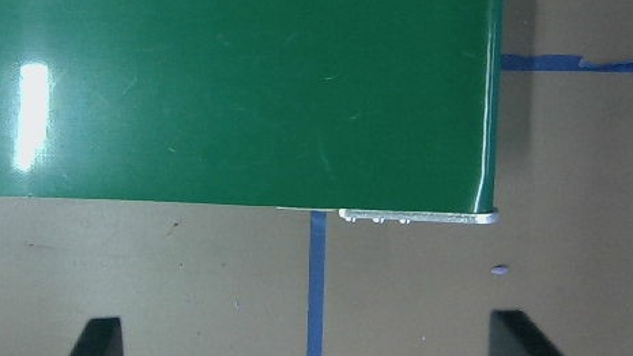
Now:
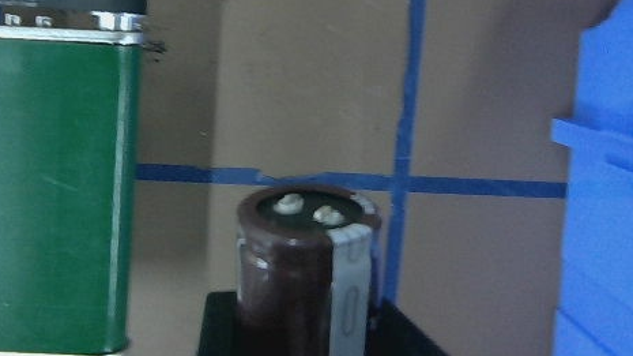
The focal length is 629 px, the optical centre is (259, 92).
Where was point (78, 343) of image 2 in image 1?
[451, 202]
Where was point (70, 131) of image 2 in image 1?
[444, 0]
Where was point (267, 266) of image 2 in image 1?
moved
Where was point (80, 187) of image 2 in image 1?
[454, 53]
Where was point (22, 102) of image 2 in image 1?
out of view
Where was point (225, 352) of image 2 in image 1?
on the gripper
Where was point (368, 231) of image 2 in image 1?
moved
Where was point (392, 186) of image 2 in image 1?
out of view
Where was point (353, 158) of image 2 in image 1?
out of view
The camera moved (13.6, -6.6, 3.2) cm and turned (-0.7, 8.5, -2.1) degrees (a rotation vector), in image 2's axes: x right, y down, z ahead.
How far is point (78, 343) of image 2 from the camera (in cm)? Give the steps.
Same point in image 1: (451, 202)
Lens distortion: small
Corrected for the turn = (451, 202) rotated by (0.7, -8.5, 2.1) degrees = (349, 196)
Parallax in x = 349 - 78 = 271 px
Pixels from centre = 349 - 259 = 90 px
Depth = (focal length * move right - pixels from centre * move ahead) / parallax = (629 * 13.6 - 90 * 3.2) / 271 = (8554.4 - 288) / 271 = 8266.4 / 271 = 30.5 cm
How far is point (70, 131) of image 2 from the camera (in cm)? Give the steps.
Same point in image 1: (444, 0)
Lens distortion: small
Corrected for the turn = (444, 0) rotated by (0.7, -8.5, 2.1) degrees = (350, 0)
Parallax in x = 350 - 70 = 280 px
Pixels from centre = 350 - 259 = 91 px
Depth = (focal length * move right - pixels from centre * move ahead) / parallax = (629 * 13.6 - 91 * 3.2) / 280 = (8554.4 - 291.2) / 280 = 8263.2 / 280 = 29.5 cm
